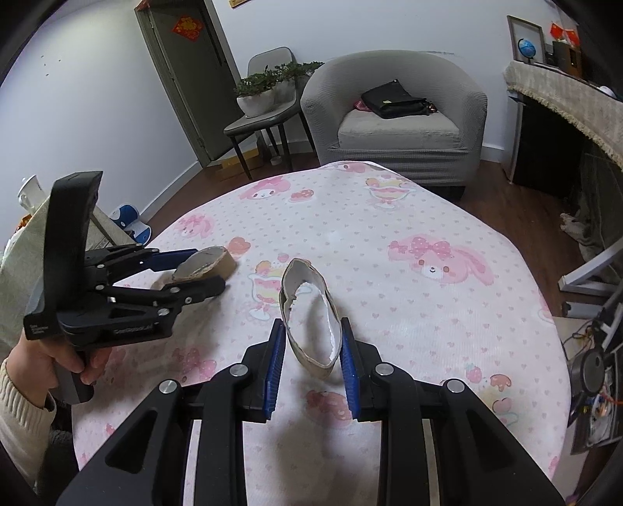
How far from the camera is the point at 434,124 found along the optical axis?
72.1 centimetres

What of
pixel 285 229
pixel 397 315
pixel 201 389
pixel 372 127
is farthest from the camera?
pixel 372 127

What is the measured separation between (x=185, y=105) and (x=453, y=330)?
8.492 ft

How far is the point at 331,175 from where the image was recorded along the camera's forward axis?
25.8 cm

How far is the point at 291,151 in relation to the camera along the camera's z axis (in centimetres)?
166.5

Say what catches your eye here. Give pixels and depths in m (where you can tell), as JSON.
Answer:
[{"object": "pink cartoon-print tablecloth", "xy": [409, 304], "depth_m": 0.145}, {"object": "grey armchair", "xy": [393, 117], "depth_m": 0.826}, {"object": "cream knitted sleeve", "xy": [25, 428]}]

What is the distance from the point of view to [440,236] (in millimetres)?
175

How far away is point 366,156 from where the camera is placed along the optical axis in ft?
2.779

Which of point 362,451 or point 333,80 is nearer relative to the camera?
point 362,451

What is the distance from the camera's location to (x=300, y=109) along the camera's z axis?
3.971ft

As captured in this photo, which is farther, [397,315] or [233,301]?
[233,301]

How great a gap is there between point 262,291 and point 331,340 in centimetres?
8.6

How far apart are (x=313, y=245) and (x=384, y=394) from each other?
14.8 cm

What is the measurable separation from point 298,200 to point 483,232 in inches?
7.34

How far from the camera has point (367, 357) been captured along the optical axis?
0.298 ft

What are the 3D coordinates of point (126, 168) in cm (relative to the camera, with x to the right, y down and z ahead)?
(-154.0, -78.6, 143.6)

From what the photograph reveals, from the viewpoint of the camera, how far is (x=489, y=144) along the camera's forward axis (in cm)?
104.1

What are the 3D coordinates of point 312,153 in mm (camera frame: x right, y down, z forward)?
(9, -781, 1592)
